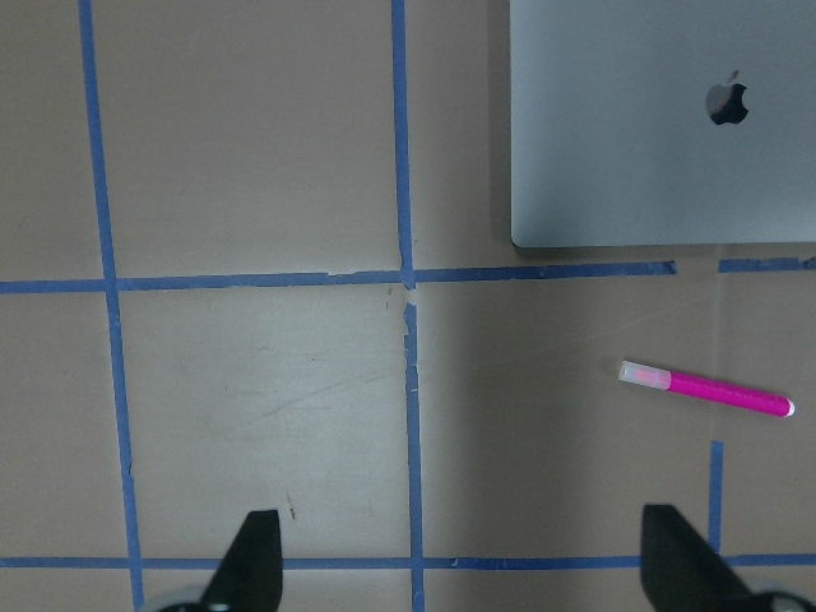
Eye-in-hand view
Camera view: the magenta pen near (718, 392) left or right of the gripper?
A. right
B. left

A.

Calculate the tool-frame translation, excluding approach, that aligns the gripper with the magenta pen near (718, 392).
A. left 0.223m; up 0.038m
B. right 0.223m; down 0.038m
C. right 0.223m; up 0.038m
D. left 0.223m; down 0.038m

B.

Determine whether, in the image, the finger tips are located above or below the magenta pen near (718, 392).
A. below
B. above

A.

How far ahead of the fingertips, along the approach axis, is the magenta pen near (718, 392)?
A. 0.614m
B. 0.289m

B.

